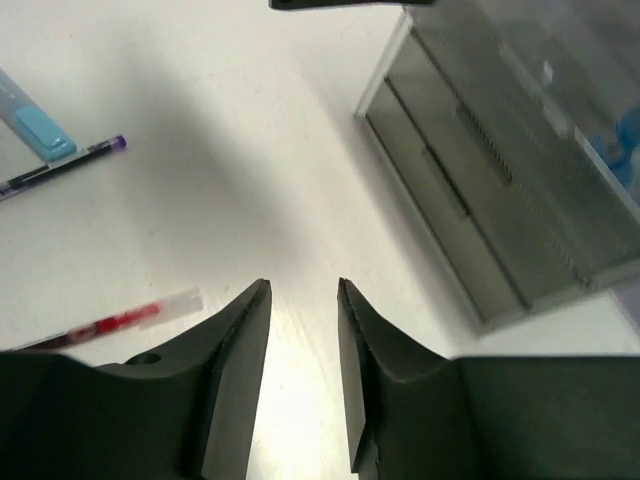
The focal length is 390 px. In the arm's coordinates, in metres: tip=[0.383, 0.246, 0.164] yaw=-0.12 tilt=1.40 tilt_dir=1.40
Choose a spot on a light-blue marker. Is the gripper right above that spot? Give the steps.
Light-blue marker: at (30, 115)
Where the gripper would land: (249, 367)
Offset right in the image ≈ -0.183 m
Offset up in the image ≈ 0.167 m
Image right, in the arm's axes = (cos(yaw), sin(yaw)) = (cos(-0.12), sin(-0.12)) = (0.993, -0.120)
Image up, in the arm's axes = (-sin(yaw), cos(yaw)) = (0.120, 0.993)
Move = offset right · image right + offset up · image up = -0.183 · (0.993, -0.120) + 0.167 · (0.120, 0.993) = (-0.162, 0.188) m
Goal = tip + move = (0.383, 0.246) + (-0.162, 0.188) = (0.221, 0.434) m
Distance to move = √((-0.162)² + 0.188²) = 0.248 m
Lined up (within 0.02 m)? 0.248 ≥ 0.02, so no
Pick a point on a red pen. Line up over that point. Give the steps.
Red pen: at (110, 320)
Where the gripper would land: (249, 367)
Offset right in the image ≈ -0.094 m
Offset up in the image ≈ 0.022 m
Image right, in the arm's axes = (cos(yaw), sin(yaw)) = (cos(-0.12), sin(-0.12)) = (0.993, -0.120)
Image up, in the arm's axes = (-sin(yaw), cos(yaw)) = (0.120, 0.993)
Move = offset right · image right + offset up · image up = -0.094 · (0.993, -0.120) + 0.022 · (0.120, 0.993) = (-0.091, 0.033) m
Goal = tip + move = (0.383, 0.246) + (-0.091, 0.033) = (0.292, 0.279) m
Distance to move = √((-0.091)² + 0.033²) = 0.097 m
Lined up already (within 0.02 m)? 0.097 ≥ 0.02, so no
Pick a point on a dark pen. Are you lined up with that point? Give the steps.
Dark pen: at (60, 165)
Where the gripper would land: (249, 367)
Offset right in the image ≈ -0.155 m
Offset up in the image ≈ 0.133 m
Image right, in the arm's axes = (cos(yaw), sin(yaw)) = (cos(-0.12), sin(-0.12)) = (0.993, -0.120)
Image up, in the arm's axes = (-sin(yaw), cos(yaw)) = (0.120, 0.993)
Move = offset right · image right + offset up · image up = -0.155 · (0.993, -0.120) + 0.133 · (0.120, 0.993) = (-0.138, 0.151) m
Goal = tip + move = (0.383, 0.246) + (-0.138, 0.151) = (0.245, 0.397) m
Distance to move = √((-0.138)² + 0.151²) = 0.205 m
Lined up (within 0.02 m)? 0.205 ≥ 0.02, so no
